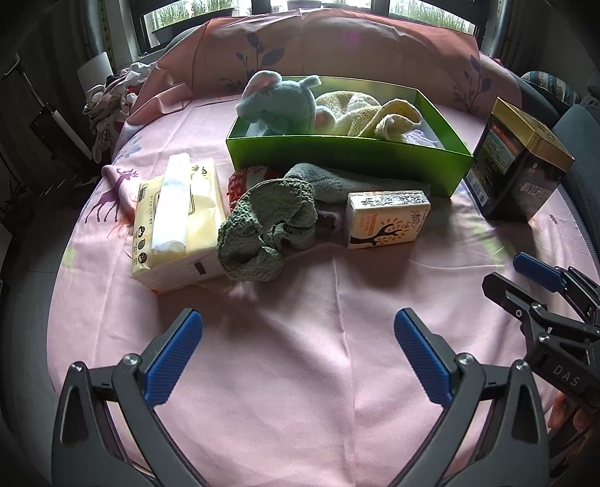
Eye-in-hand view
Can you measure the red-white cloth @ [244, 180] to the pink pillow @ [337, 52]? Answer: approx 456 mm
Hey, which is nearer the camera, the grey cloth @ [348, 184] or the pink pillow @ [337, 52]? Answer: Going with the grey cloth.
Please report the distance between the lens and the green box @ [348, 155]. Answer: Close to 215 mm.
how about the green knitted cloth @ [262, 226], is it farther than 100 mm from the camera
Reply YES or NO. Answer: YES.
Which one is closer up, the tissue pack @ [176, 221] or pixel [216, 85]? Answer: Closer: the tissue pack @ [176, 221]
Depth estimate for the red-white cloth @ [244, 180], please. Answer: About 213 mm from the camera.
Does the blue plush toy @ [277, 102] lie farther from the camera than pixel [273, 382]? Reply YES or NO. Answer: YES.
closest to cam between the small orange-white carton @ [386, 217] and pixel [291, 435]? Answer: Pixel [291, 435], I think.
